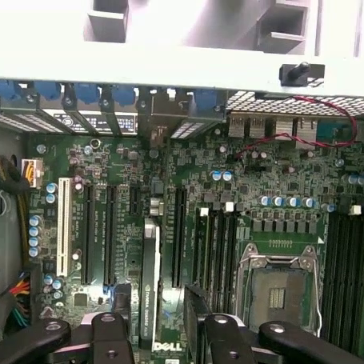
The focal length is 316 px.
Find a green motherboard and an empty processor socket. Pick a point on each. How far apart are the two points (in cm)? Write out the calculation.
Green motherboard: pixel (273, 167), depth ≈ 28.6 cm
Empty processor socket: pixel (278, 293), depth ≈ 29.3 cm
Offset across the image ≈ 11.7 cm
Depth offset = 29.3 - 28.6 = 0.7 cm
Straight-line distance = √(offset across the image² + depth offset²) = √(11.7² + 0.7²) = 11.7 cm
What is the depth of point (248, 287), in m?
0.291
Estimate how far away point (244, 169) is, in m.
0.286
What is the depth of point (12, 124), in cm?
22.9
